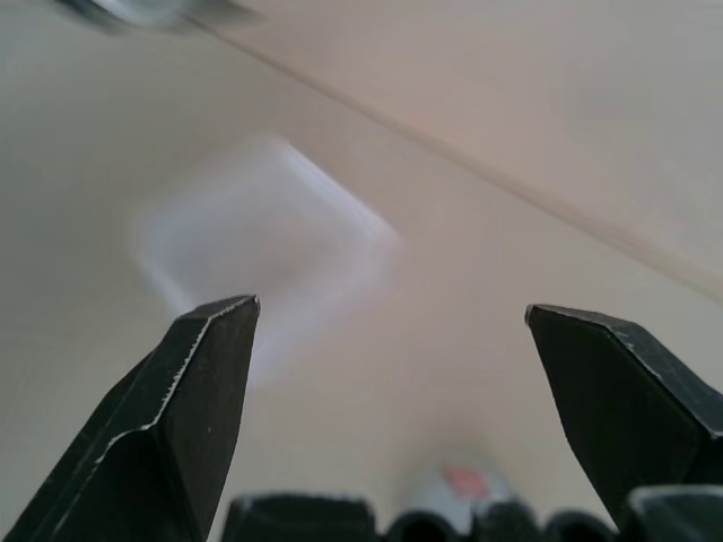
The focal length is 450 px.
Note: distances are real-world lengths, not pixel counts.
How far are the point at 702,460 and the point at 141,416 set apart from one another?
0.246ft

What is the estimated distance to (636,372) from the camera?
0.07 metres

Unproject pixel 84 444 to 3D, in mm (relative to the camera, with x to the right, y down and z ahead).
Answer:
(-35, 22, 57)

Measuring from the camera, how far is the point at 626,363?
0.231 ft

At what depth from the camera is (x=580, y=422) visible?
0.276ft

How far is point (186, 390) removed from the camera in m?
0.07

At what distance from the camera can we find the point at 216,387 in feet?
0.25

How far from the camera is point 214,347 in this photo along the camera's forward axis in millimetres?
76

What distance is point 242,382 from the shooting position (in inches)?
3.73

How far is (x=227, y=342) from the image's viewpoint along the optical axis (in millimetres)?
84

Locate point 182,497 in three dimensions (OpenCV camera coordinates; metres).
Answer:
(-0.025, 0.033, 0.064)

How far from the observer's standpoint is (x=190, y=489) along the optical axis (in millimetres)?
65

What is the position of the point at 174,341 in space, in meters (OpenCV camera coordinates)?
(-0.029, 0.011, 0.070)
